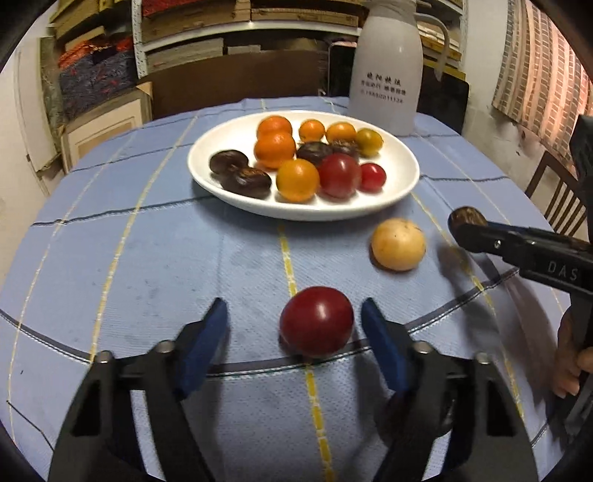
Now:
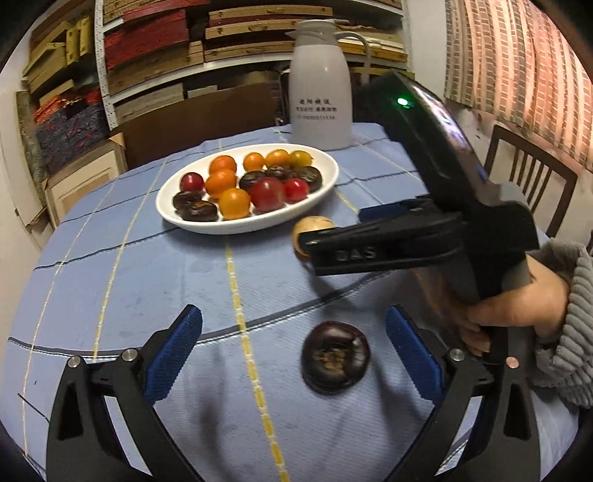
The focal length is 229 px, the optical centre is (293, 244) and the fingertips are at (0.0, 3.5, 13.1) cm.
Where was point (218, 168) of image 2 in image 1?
[270, 130]
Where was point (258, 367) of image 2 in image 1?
[325, 413]
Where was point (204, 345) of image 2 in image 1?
[250, 377]
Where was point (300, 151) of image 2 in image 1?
[369, 129]
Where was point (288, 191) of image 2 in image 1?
[363, 177]
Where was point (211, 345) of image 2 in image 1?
[261, 379]
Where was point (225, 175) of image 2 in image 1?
[285, 140]
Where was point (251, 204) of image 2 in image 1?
[318, 184]
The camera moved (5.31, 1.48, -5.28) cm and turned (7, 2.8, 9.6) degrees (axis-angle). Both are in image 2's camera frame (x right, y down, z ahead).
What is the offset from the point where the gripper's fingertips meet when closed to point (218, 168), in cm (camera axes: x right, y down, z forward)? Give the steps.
Match in image 1: (270, 130)
Lens distortion: too large to triangulate
Estimated depth ~ 31.7 cm
Right of the camera ~ -11.3 cm
Down from the camera ~ -11.4 cm
From the fingertips = (right, down, depth) - fingertips = (-11.3, -11.4, 31.7) - (0.0, 3.5, 13.1) = (-11.3, -14.9, 18.6) cm
Would the fingertips close on that exact spot? no
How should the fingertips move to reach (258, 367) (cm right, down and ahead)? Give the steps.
Match in image 1: (325, 413)
Lens distortion: too large to triangulate
Estimated depth ~ 14.0 cm
Right of the camera ~ -2.4 cm
Down from the camera ~ 8.5 cm
From the fingertips = (right, down, depth) - fingertips = (-2.4, 8.5, 14.0) - (0.0, 3.5, 13.1) = (-2.4, 5.0, 0.9) cm
Would the fingertips close on that exact spot? no
